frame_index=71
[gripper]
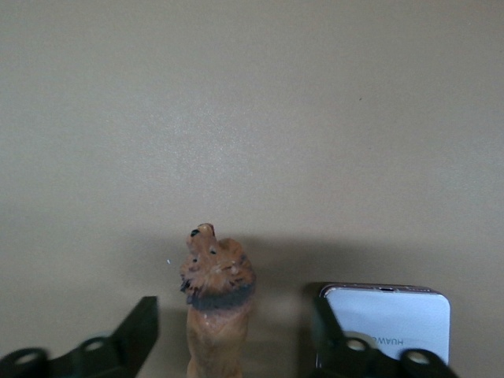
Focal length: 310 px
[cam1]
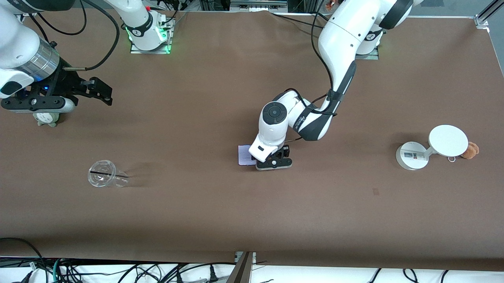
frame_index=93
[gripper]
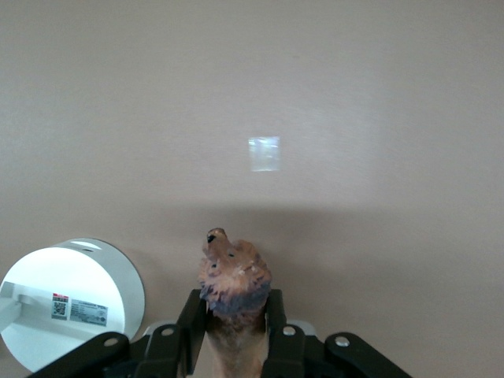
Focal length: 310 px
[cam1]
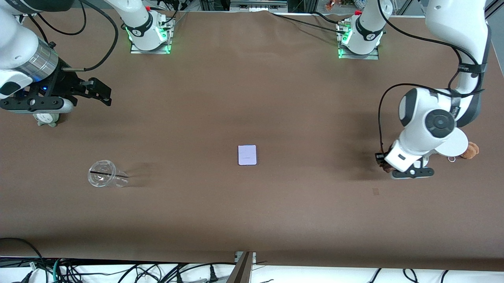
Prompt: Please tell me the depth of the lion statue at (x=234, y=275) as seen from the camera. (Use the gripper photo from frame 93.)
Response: 12.9 centimeters.

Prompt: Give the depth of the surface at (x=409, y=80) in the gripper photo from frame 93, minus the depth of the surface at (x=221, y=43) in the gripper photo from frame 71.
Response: 5.5 centimeters.

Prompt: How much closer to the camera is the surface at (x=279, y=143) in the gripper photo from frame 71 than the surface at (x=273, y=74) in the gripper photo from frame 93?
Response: 6.6 centimeters.

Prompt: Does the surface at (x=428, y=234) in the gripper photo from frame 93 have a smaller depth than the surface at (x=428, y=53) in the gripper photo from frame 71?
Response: Nope.

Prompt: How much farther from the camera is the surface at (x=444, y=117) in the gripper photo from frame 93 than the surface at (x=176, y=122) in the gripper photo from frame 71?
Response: 5.6 centimeters.

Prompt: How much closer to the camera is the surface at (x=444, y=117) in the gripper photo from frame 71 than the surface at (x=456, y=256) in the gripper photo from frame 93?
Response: 5.8 centimeters.

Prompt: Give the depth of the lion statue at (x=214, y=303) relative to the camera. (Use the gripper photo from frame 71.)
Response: 12.6 centimeters.

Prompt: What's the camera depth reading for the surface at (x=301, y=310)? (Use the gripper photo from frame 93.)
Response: 27.5 centimeters.

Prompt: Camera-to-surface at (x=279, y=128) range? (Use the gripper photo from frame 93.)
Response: 26.7 centimeters.

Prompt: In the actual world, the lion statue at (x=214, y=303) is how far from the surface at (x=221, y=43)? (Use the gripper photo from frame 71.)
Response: 16.1 centimeters.

